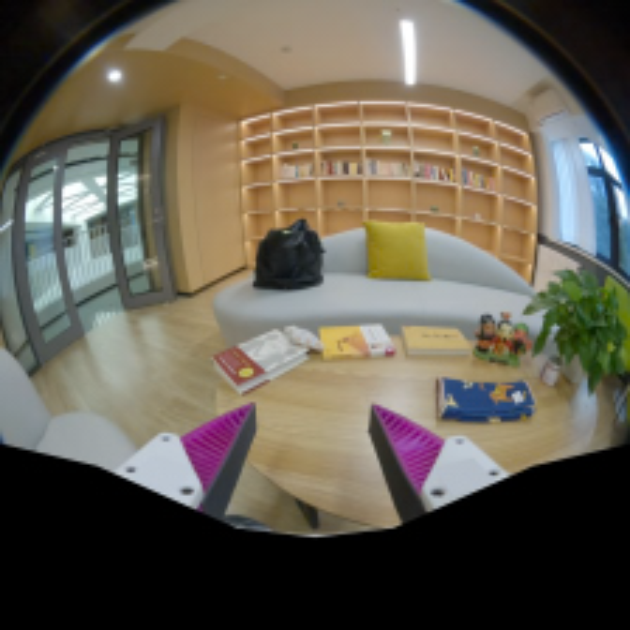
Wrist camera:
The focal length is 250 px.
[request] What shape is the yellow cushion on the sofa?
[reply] Square
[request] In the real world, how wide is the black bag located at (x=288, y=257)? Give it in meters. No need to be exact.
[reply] 0.4 m
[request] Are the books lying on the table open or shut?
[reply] The books on the table are shut.
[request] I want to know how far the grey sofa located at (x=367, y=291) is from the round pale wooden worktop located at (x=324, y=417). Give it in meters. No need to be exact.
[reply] 0.9 m
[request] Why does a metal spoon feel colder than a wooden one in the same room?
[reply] Metal conducts heat away from your hand faster than wood does.
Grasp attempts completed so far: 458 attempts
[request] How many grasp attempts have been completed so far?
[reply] 458 attempts
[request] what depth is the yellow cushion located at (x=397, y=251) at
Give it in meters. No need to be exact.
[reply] 1.4 m
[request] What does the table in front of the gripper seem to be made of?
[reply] The table seems to be made of wood.
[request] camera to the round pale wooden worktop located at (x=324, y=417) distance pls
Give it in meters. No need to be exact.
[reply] 0.5 m
